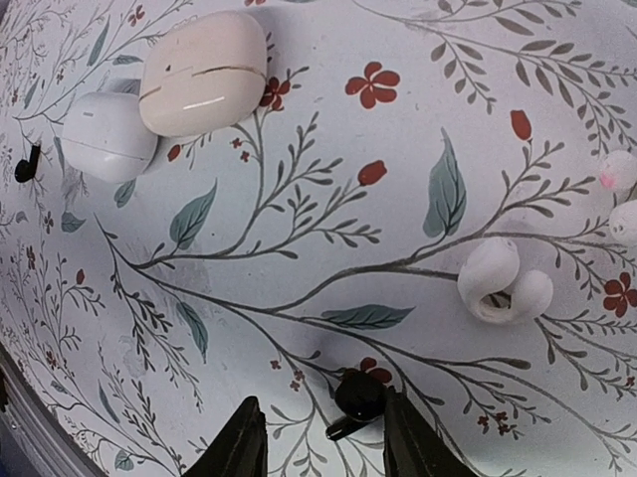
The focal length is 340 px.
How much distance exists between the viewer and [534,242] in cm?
8.6

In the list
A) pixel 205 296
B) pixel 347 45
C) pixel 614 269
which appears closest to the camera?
pixel 614 269

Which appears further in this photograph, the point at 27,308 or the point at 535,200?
the point at 27,308

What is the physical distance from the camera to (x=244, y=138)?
11.8 centimetres

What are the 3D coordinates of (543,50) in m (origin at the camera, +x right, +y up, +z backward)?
(0.071, 0.059, -0.080)

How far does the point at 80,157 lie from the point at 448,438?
0.605ft

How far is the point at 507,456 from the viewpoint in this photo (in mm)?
88

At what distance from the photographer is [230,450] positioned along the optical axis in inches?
2.52

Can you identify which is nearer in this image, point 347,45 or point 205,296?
point 347,45

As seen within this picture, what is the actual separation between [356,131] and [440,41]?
42 mm

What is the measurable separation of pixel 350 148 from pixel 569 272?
0.258 feet

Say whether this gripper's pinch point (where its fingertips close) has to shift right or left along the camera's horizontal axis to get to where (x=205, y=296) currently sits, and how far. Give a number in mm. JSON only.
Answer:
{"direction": "left", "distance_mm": 46}

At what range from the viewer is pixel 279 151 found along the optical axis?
0.113 m

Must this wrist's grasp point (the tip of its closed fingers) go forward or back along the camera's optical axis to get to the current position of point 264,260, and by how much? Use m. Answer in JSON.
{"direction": "forward", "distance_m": 0.023}

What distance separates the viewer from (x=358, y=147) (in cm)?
10.3

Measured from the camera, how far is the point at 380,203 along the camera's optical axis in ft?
0.334

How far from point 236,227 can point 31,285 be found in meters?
0.204

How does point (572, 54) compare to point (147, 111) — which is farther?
point (147, 111)

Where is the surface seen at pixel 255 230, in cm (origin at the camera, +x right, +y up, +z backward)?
(-2.3, 0.2, -11.7)

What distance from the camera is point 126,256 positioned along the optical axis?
0.143 m

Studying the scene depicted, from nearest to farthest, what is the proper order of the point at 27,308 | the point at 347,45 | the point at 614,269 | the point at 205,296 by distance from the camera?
the point at 614,269, the point at 347,45, the point at 205,296, the point at 27,308

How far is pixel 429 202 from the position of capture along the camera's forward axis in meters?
0.097

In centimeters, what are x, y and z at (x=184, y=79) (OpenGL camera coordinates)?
(-4.4, 5.1, -9.8)

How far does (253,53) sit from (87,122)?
0.083 m

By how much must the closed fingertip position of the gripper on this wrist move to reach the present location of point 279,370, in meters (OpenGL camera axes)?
(-0.016, 0.004, -0.023)

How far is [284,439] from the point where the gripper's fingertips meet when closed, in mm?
40

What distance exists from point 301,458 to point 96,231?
0.484 ft
